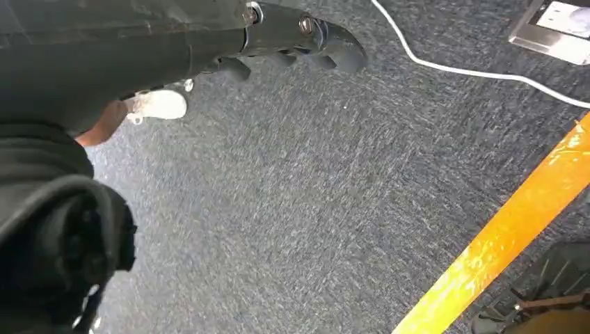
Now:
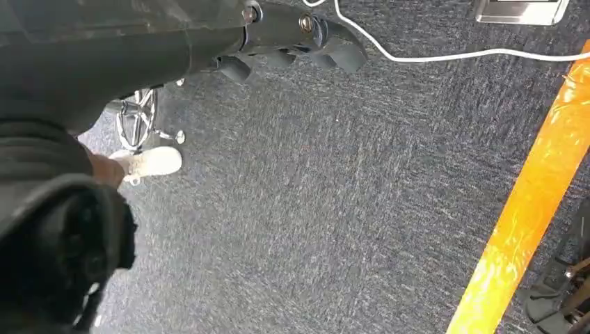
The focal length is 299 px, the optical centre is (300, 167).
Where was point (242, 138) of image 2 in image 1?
[249, 101]
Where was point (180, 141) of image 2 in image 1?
[188, 89]
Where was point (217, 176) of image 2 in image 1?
[218, 132]
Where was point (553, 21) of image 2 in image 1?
[584, 62]
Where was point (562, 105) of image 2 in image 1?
[565, 149]
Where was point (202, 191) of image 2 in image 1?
[201, 144]
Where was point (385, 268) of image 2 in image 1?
[357, 257]
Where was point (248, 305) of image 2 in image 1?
[226, 259]
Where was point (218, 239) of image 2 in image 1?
[209, 192]
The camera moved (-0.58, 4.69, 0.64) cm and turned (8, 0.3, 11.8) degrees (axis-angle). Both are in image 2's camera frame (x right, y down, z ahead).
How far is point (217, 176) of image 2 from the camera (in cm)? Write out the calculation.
Same point in image 1: (218, 132)
Lens distortion: small
Corrected for the turn = (218, 132) rotated by (-8, -0.3, -11.8) degrees = (215, 191)
Shift in y = 191 - 176 = 15 px
Pixels from centre = 191 - 167 = 24 px
Depth = (focal length × move down - pixels from centre × move ahead) / shift = (299 × 4.69 - 24 × 0.64) / 15 = (1402.31 - 15.36) / 15 = 1386.95 / 15 = 92.5 cm
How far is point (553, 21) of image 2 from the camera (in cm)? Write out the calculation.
Same point in image 1: (584, 62)
Lens distortion: small
Corrected for the turn = (584, 62) rotated by (-8, -0.3, -11.8) degrees = (545, 55)
Shift in y = 55 - 21 = 34 px
Pixels from centre = 55 - 167 = -112 px
Depth = (focal length × move down - pixels from centre × move ahead) / shift = (299 × 4.69 - (-112) × 0.64) / 34 = (1402.31 - (-71.68)) / 34 = 1473.99 / 34 = 43.4 cm
